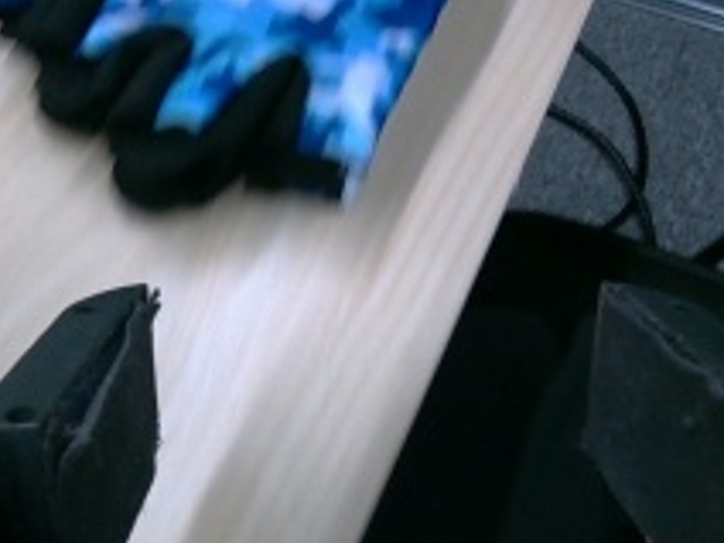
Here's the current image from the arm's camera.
The spot at pixel [708, 192] lies at roughly 86.1 cm from the camera.
Looking through the camera, the glove at [257, 11] is about 14.9 cm away.
The spot at pixel [722, 363] lies at roughly 7.8 cm from the camera.
